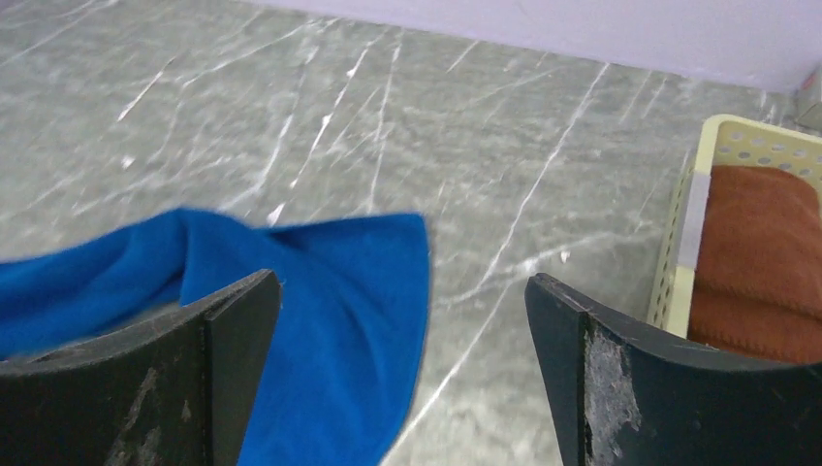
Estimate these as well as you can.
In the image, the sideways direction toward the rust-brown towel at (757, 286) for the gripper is right.
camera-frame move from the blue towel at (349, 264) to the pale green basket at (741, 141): 12.3 in to the right, 3.9 in up and 1.1 in back
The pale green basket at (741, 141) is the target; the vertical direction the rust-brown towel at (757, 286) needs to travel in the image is up.
